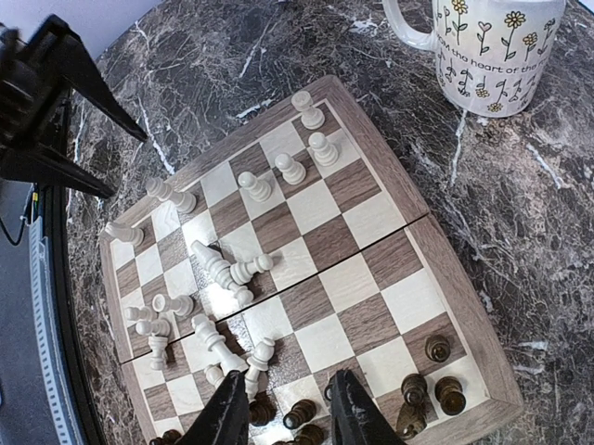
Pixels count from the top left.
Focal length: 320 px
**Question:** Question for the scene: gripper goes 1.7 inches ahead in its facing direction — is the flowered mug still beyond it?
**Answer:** yes

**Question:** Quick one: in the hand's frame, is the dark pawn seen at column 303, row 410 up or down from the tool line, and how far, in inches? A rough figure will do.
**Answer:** down by 4 inches

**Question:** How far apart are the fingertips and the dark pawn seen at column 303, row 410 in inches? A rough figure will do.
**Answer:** 4 inches

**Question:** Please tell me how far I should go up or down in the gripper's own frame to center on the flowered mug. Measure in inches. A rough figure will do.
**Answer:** up by 5 inches

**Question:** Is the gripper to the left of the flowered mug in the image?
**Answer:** yes

